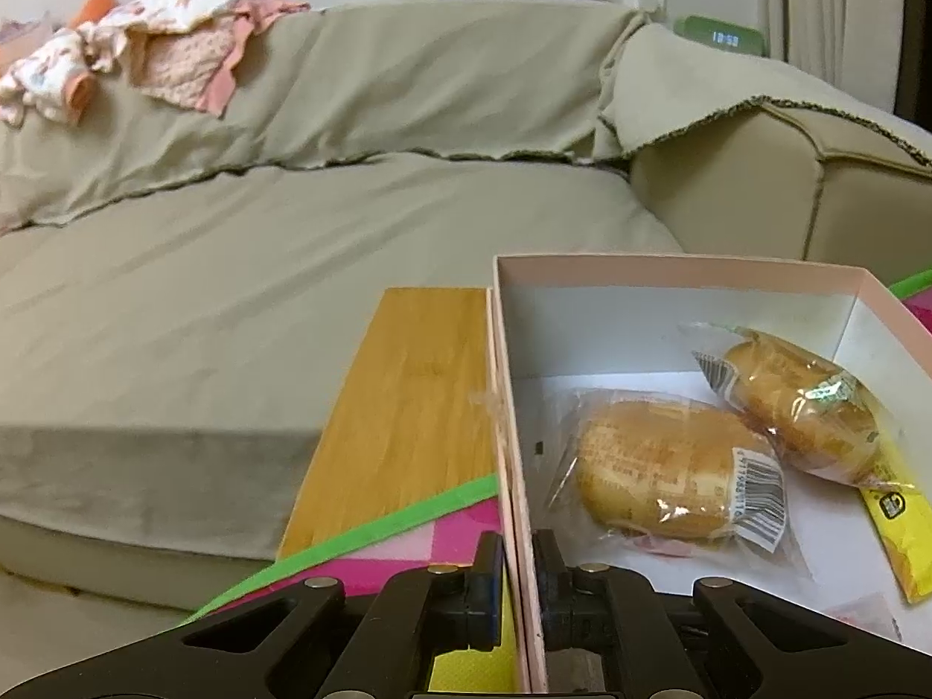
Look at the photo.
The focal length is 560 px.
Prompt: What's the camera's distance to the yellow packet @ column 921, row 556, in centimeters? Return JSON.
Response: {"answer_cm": 16.9}

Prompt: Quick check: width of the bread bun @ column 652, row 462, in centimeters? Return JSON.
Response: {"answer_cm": 5.3}

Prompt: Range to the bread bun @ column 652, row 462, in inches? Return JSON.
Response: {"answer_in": 7.0}

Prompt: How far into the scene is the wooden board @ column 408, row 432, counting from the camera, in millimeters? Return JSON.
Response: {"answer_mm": 255}

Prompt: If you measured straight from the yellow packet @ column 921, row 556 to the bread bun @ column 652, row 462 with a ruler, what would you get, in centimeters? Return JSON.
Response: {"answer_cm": 12.1}

